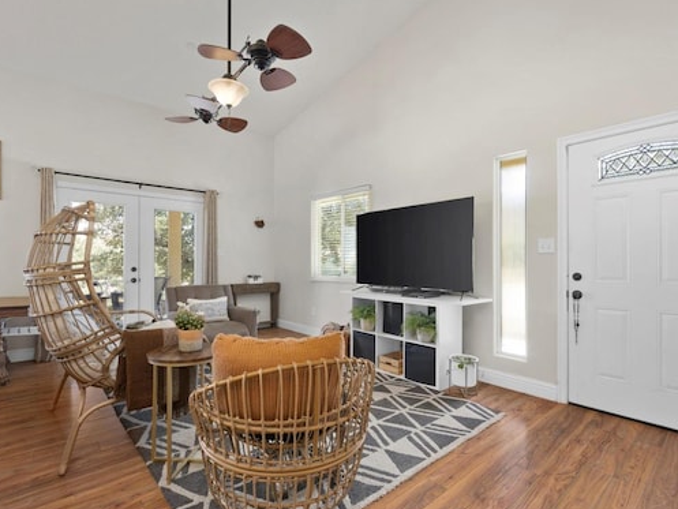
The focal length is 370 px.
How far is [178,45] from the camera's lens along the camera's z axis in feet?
13.8

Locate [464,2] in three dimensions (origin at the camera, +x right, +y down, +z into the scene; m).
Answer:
(1.27, -2.56, 3.82)

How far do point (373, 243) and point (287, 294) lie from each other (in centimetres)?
241

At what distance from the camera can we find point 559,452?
2286 millimetres

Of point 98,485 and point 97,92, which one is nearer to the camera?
point 98,485

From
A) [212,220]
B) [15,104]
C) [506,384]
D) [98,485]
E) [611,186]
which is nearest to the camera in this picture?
[98,485]

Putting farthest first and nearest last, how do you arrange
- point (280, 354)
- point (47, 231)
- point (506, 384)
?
point (506, 384) > point (47, 231) > point (280, 354)

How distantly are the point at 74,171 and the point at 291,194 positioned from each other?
2.96 meters

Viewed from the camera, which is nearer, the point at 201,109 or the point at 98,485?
the point at 98,485

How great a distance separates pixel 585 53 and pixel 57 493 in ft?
15.0

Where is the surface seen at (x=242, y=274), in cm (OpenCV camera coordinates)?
(-162, 35, 619)

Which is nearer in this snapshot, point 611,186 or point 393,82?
point 611,186

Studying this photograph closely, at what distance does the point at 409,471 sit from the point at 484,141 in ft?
9.80

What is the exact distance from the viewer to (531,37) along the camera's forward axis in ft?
10.9

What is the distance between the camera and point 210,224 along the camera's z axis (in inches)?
226

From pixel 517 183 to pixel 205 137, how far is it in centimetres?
455

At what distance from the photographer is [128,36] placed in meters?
4.00

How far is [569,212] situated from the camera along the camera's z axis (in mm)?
3077

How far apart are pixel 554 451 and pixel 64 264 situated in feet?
10.6

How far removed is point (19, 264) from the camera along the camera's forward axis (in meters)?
4.31

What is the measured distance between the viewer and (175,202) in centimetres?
552

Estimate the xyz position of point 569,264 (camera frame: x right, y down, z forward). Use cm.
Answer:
(192, 8, 309)

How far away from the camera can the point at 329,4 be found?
13.2 feet
